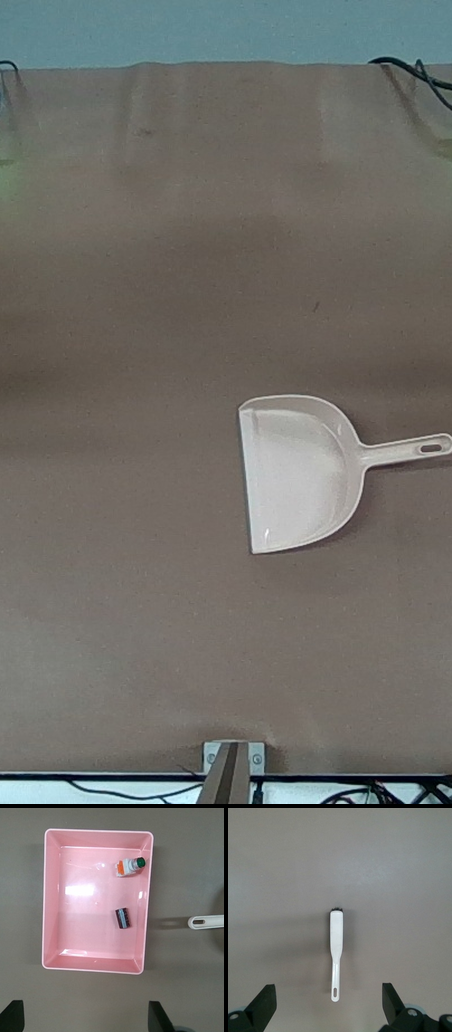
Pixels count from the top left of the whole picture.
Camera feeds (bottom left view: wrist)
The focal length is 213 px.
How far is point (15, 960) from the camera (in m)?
0.601
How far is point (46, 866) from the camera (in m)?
0.487
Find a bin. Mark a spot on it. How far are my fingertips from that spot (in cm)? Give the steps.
Where the fingertips would meet: pixel (86, 1013), depth ~ 16.4 cm
Bin: pixel (87, 926), depth ~ 58.8 cm
Ahead = object depth - fingertip depth = 58.8 - 16.4 = 42.4 cm
Right of the fingertips ~ -2.4 cm
Down from the fingertips ~ -8.2 cm
Total distance = sqrt(ahead**2 + right**2 + down**2) = sqrt(42.4**2 + (-2.4)**2 + (-8.2)**2) = 43.3 cm
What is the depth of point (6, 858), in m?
0.573
